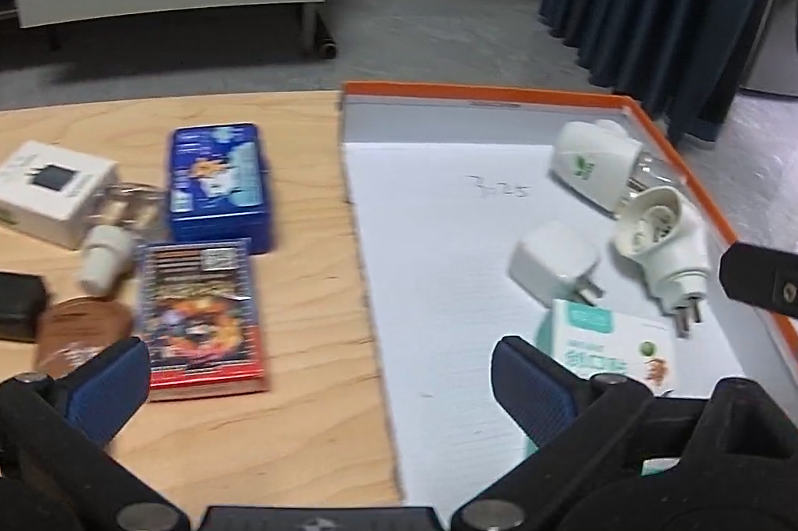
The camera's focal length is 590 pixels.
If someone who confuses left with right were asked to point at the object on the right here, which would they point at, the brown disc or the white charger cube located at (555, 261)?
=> the brown disc
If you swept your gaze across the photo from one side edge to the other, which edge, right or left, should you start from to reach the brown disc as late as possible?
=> right
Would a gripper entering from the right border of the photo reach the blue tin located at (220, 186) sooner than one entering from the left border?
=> no
